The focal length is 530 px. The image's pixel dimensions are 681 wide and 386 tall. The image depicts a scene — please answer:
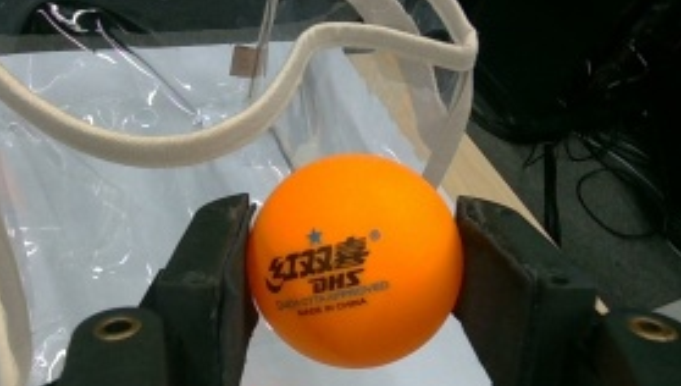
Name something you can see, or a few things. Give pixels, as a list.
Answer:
- held ball [355,257]

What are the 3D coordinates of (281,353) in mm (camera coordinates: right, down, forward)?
(-36, 99, 324)

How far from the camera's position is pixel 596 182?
1684mm

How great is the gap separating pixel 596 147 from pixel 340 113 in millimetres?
1556

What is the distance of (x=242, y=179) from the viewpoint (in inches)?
15.86

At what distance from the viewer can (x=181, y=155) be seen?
134 millimetres

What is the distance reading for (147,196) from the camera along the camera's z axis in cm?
36.4

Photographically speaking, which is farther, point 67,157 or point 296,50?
point 67,157

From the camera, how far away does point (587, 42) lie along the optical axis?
1.467 metres

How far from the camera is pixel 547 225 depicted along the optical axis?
1483mm

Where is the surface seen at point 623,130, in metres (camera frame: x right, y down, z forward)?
(0.985, -0.216, 1.911)

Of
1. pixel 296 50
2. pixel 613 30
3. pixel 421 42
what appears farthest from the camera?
pixel 613 30

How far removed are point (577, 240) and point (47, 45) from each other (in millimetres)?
1422

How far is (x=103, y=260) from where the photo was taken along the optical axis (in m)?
0.325

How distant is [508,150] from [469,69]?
151.6cm

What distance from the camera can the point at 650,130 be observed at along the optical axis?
5.862ft

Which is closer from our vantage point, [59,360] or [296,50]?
[296,50]

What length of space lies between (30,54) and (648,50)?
72.08 inches
